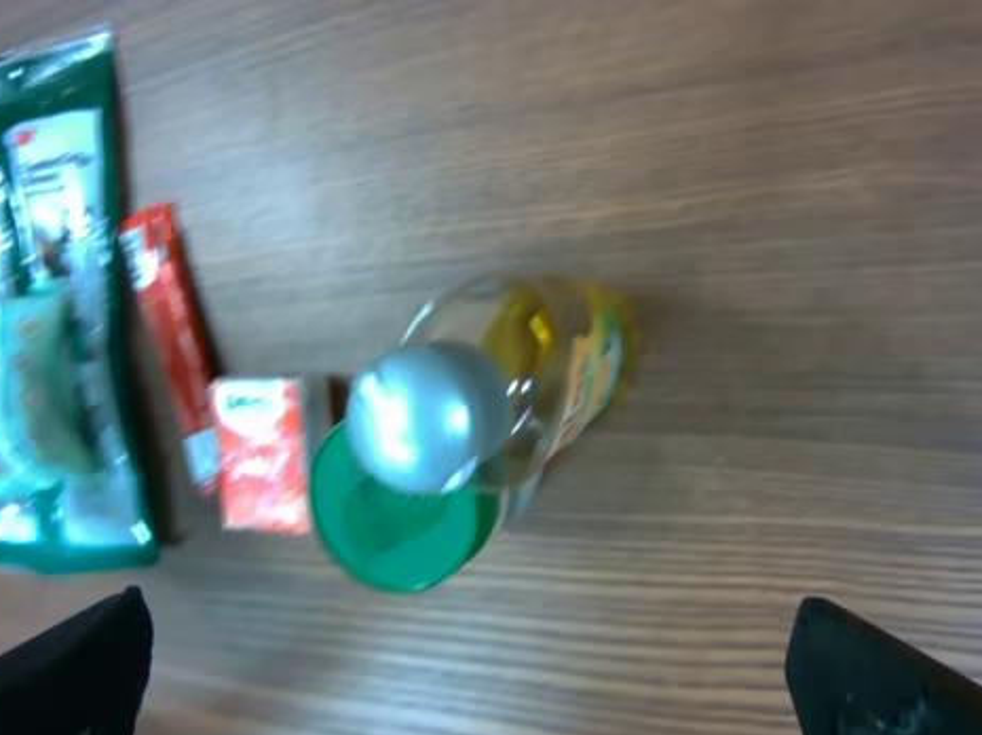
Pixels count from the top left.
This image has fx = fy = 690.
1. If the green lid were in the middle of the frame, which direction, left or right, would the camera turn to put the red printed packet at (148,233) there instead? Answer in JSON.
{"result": "left"}
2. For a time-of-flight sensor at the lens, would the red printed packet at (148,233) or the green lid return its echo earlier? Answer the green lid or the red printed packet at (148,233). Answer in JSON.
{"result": "the green lid"}
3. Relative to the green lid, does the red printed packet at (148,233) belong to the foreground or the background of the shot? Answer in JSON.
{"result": "the background"}
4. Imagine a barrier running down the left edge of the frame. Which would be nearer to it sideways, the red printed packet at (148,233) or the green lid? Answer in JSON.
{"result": "the red printed packet"}
